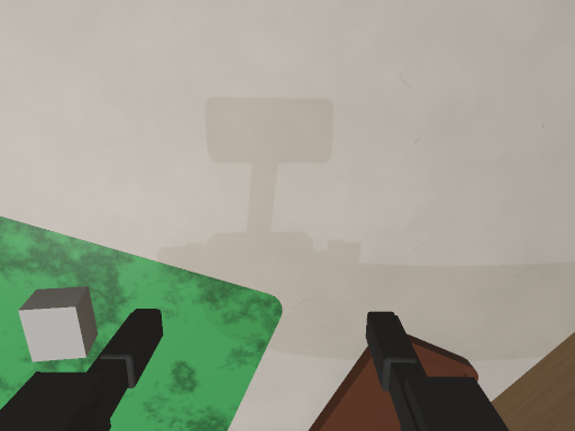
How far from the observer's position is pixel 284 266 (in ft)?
0.95

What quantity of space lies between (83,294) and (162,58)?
0.16 metres

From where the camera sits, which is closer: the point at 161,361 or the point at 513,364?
the point at 161,361

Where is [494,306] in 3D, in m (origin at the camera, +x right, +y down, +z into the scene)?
(0.173, 0.076, 0.330)

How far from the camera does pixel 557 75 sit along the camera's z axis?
26.6 centimetres

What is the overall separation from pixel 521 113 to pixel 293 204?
169 millimetres

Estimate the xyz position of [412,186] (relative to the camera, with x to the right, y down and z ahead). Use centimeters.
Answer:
(8.9, -2.0, 28.1)

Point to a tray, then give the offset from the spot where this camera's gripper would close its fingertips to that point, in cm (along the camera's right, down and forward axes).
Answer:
[374, 404], offset (8.6, 12.3, 18.8)

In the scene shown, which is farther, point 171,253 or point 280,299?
point 280,299

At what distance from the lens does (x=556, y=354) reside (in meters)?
1.48

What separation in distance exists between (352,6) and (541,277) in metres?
0.26

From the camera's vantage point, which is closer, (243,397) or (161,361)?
(161,361)

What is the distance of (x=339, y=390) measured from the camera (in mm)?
336

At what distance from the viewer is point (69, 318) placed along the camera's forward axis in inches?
10.04

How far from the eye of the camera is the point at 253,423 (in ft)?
1.12

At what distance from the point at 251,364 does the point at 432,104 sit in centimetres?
23.7

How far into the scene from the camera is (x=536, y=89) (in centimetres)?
26.7

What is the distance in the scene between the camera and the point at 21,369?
0.961 feet

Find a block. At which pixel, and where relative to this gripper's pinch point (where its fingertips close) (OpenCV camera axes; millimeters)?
(58, 323), offset (-138, 26, 96)
